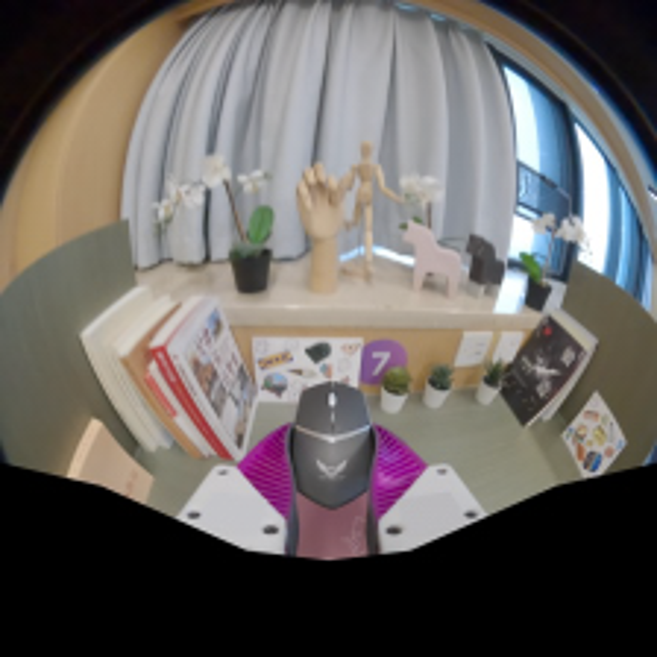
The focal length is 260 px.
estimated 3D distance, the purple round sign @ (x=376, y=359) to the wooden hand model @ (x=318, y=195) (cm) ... 34.2
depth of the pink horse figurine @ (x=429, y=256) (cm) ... 51.6
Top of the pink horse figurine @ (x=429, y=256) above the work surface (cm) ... 34.9
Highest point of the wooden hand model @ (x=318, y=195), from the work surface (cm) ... 44.5
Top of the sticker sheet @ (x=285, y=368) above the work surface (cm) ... 14.2
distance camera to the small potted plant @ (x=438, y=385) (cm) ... 51.2
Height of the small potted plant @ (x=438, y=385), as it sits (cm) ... 9.7
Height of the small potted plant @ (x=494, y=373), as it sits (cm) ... 10.4
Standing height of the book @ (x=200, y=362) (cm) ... 24.4
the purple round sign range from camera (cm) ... 52.1
